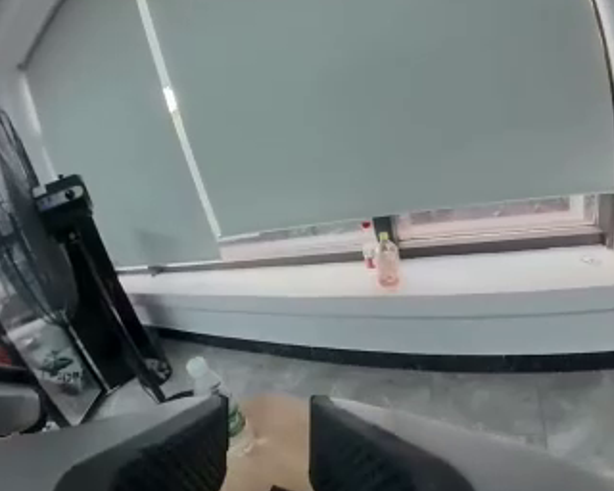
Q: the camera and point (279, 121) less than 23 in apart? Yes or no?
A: no
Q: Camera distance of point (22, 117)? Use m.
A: about 1.992 m
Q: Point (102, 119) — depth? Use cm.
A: about 168.0 cm
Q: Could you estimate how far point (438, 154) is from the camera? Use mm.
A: about 1094 mm
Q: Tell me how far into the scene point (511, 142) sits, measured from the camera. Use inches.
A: about 38.4 in
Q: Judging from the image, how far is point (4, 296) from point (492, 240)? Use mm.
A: about 2359 mm
